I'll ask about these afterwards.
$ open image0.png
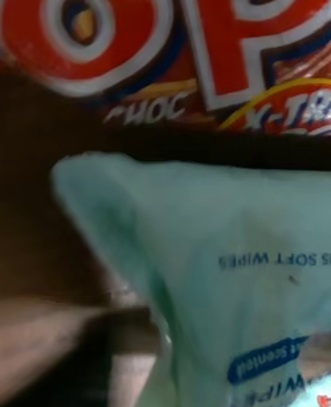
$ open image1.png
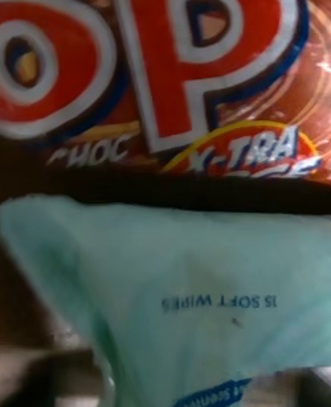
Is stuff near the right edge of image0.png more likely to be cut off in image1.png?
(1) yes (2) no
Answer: 2
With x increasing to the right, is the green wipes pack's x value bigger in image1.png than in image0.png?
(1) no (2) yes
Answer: 1
